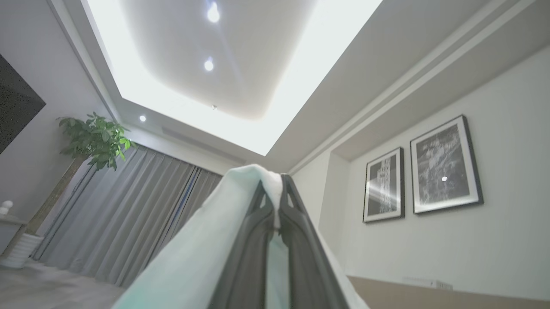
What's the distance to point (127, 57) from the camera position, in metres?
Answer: 2.404 metres
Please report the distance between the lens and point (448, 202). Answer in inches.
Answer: 47.1 inches
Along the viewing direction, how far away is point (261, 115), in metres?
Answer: 2.756 metres
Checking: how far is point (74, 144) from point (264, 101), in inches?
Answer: 92.6 inches
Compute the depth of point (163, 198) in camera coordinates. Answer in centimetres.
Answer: 339.9 centimetres
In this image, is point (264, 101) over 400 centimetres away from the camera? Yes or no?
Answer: No
